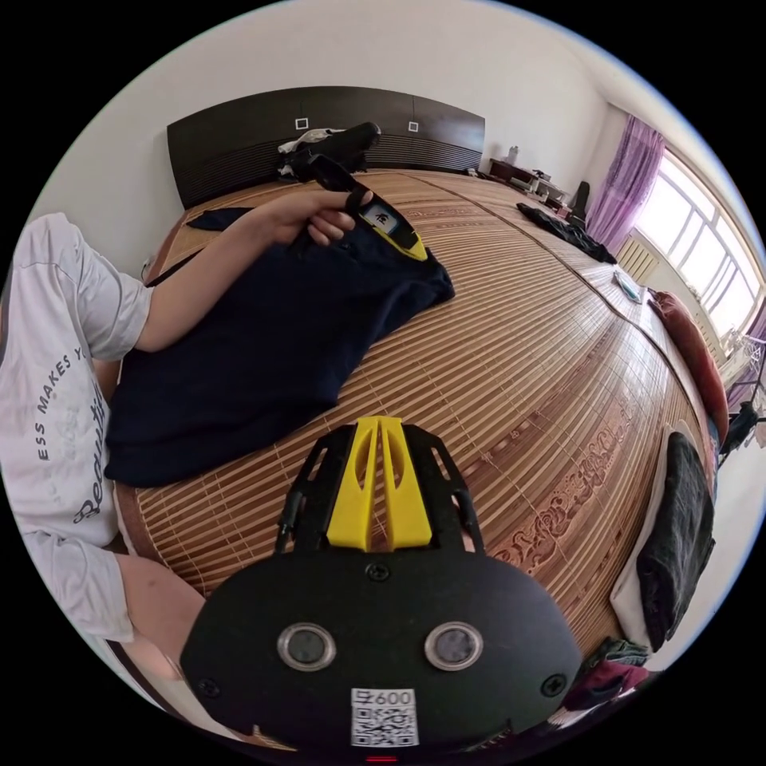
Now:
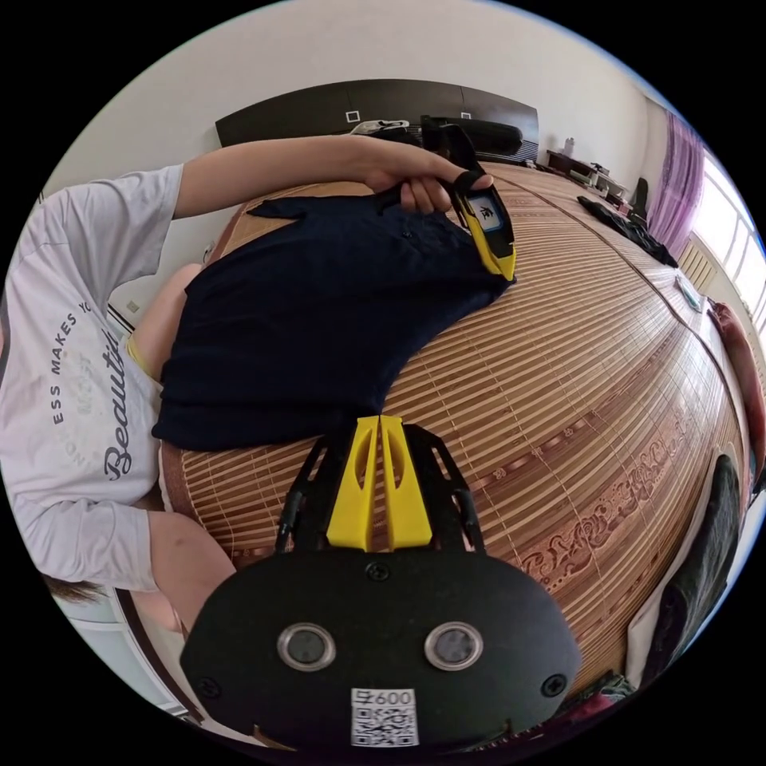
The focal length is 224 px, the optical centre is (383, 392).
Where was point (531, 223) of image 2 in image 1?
[471, 232]
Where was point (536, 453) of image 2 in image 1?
[486, 458]
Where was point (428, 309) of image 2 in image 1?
[369, 326]
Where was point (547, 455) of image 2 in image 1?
[497, 458]
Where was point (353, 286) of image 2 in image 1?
[294, 305]
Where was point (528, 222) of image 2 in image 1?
[468, 231]
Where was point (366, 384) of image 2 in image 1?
[313, 408]
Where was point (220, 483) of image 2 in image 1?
[178, 522]
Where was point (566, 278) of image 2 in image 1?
[504, 286]
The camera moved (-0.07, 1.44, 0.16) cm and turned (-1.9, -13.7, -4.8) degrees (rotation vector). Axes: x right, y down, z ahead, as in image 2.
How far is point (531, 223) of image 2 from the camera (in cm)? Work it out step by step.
Same point in image 1: (471, 232)
Lens distortion: too large to triangulate
Depth ~ 42.6 cm
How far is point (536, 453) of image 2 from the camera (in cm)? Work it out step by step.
Same point in image 1: (486, 458)
Lens distortion: too large to triangulate
Depth ~ 20.3 cm
